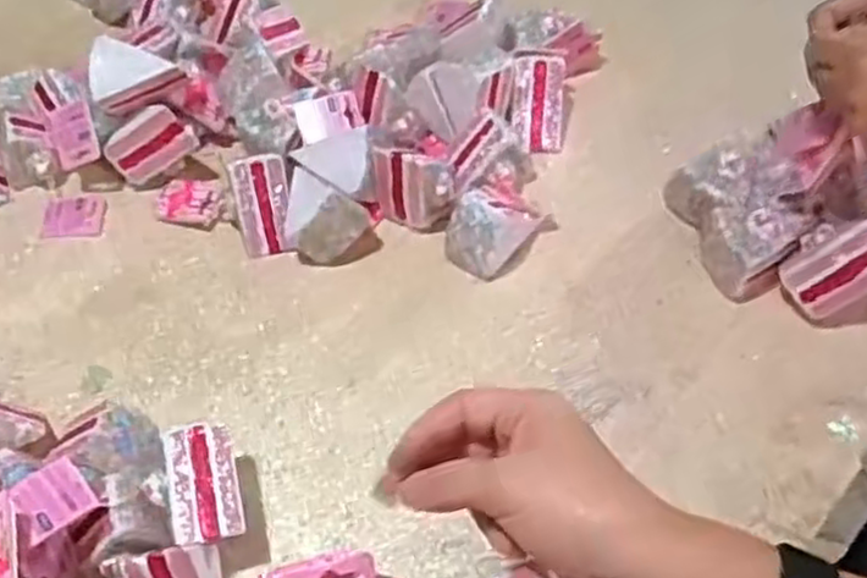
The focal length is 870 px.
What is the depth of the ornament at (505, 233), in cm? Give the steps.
Opposite edges: (517, 196), (466, 273)
Real size ≈ 8.2 cm
Size in the image = √((517 - 466)² + (273 - 196)²) = 92 px
Depth = focal length × real size / size in the image = 870 × 8.2 / 92 = 77.5 cm
